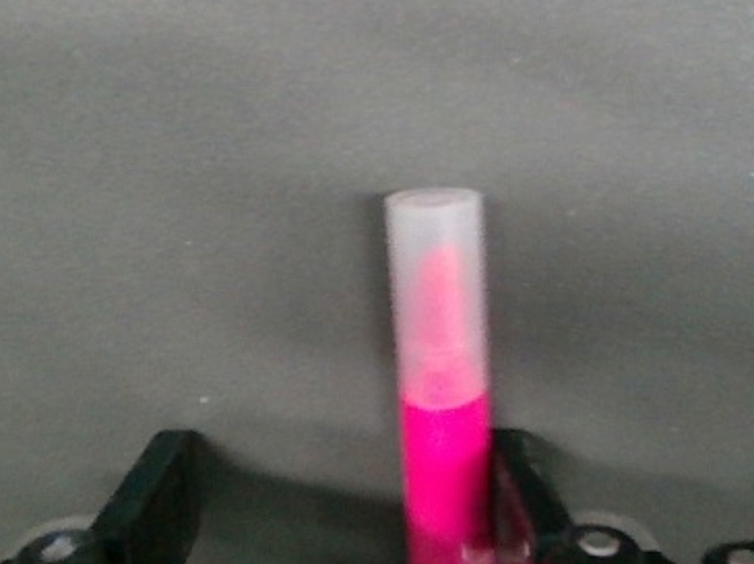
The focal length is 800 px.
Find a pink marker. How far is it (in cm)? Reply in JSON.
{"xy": [436, 232], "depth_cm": 12.7}
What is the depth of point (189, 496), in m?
0.152
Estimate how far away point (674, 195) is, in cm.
13.5
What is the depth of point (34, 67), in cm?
13.3
